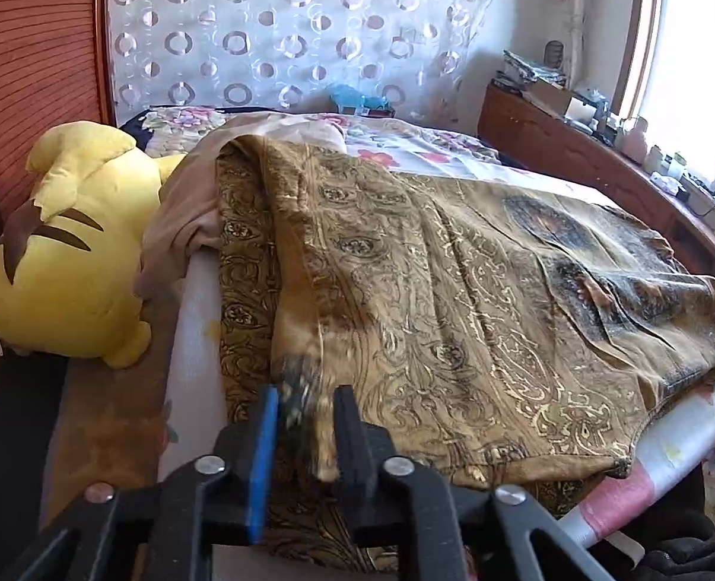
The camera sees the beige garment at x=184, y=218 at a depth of 24 cm.
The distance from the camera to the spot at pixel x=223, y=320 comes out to 19 cm.
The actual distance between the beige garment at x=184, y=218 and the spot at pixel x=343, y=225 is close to 11 cm.
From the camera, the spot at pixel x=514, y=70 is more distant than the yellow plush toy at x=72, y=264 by 140 cm.
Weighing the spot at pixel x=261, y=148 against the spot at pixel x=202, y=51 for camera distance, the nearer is the spot at pixel x=261, y=148.
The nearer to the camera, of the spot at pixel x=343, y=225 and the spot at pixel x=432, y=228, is the spot at pixel x=343, y=225.
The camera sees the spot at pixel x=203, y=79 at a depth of 160 cm.
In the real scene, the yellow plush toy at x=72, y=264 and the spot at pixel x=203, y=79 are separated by 176 cm, point to point.
